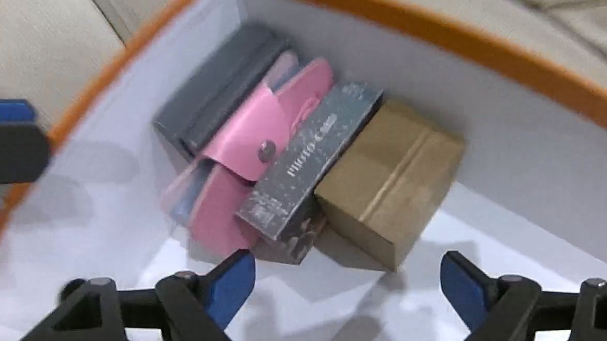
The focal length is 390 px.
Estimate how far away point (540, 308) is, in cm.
7.9
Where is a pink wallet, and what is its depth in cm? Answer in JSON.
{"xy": [204, 198], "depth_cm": 15.9}
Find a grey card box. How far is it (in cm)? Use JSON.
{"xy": [279, 198], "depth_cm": 16.7}
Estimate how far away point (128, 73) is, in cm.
15.1
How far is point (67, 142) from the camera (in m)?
0.135
